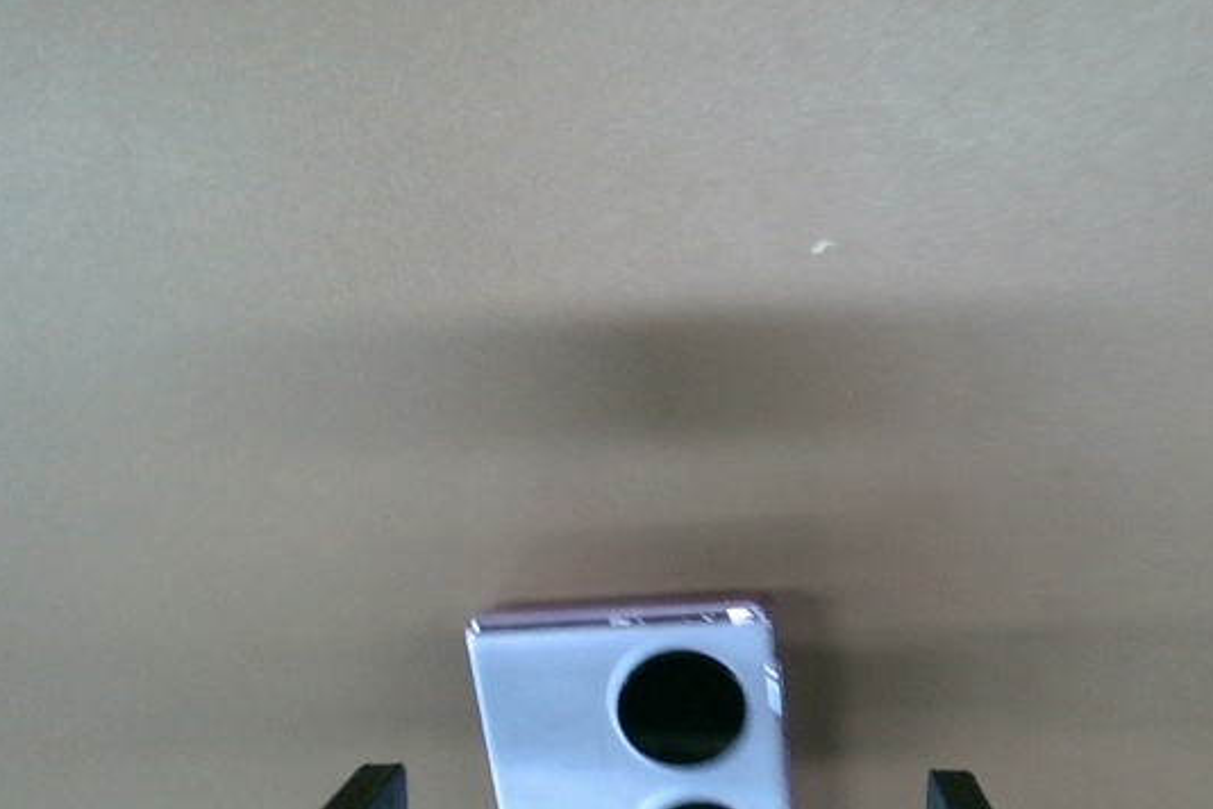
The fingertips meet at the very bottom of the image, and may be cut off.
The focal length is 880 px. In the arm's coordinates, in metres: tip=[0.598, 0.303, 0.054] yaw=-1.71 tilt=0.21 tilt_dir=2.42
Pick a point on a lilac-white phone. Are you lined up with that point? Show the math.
Lilac-white phone: at (637, 757)
Going straight down, the gripper lands at: (702, 673)
Error right in the image ≈ -0.017 m
Error up in the image ≈ -0.024 m
Image right, in the arm's axes = (cos(yaw), sin(yaw)) = (cos(-1.71), sin(-1.71)) = (-0.139, -0.990)
Image up, in the arm's axes = (-sin(yaw), cos(yaw)) = (0.990, -0.139)
Move = error right * image right + error up * image up = -0.017 * (-0.139, -0.990) + (-0.024) * (0.990, -0.139) = (-0.021, 0.020) m
New position = tip + move = (0.598, 0.303) + (-0.021, 0.020) = (0.577, 0.323) m
Distance to move = sqrt((-0.021)^2 + 0.020^2) = 0.029 m
Lined up (within 0.02 m)? 0.029 >= 0.02, so no
